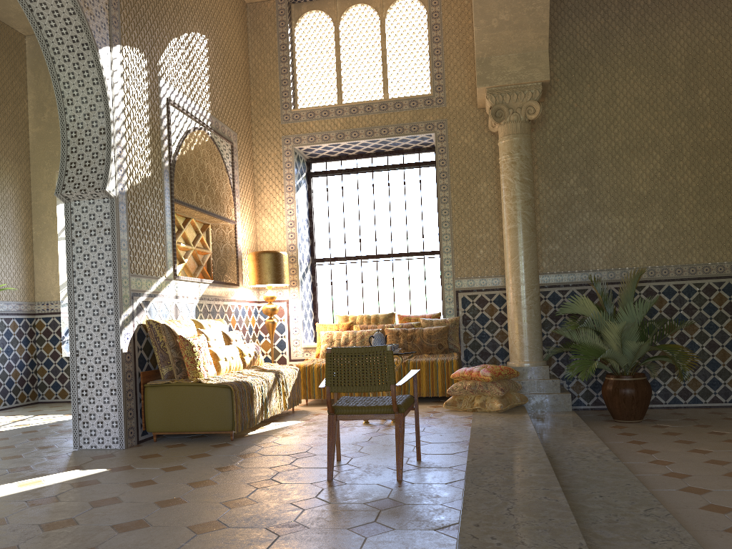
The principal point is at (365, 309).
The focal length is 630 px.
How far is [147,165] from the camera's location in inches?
341

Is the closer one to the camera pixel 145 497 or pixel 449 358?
pixel 145 497

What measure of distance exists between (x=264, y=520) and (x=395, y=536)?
3.47 ft

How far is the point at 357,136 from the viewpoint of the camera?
40.6ft

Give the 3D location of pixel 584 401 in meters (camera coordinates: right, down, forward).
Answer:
(3.98, 1.67, 11.54)

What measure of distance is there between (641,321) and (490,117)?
13.9ft

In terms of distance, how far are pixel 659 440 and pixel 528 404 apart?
89.9 inches

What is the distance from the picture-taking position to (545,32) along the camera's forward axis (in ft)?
34.4

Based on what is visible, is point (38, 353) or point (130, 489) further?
point (38, 353)

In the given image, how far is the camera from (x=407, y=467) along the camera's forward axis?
611 centimetres

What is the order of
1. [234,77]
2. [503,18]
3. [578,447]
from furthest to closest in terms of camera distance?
[234,77], [503,18], [578,447]

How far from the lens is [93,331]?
7.85 m

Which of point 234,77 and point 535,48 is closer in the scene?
point 535,48

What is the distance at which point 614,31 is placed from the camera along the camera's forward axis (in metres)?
11.5

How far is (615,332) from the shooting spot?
9.62 m

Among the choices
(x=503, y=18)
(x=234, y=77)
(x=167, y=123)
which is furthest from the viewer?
(x=234, y=77)

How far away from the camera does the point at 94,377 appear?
7832 mm

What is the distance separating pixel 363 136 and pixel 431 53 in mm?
2017

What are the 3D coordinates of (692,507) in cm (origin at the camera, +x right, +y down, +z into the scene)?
(293, 177, 568)

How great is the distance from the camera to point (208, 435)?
8486 millimetres

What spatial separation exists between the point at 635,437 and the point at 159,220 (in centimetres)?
735

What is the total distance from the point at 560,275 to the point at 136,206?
7411 millimetres

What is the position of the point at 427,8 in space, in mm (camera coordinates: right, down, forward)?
(1197, -5906, 12394)
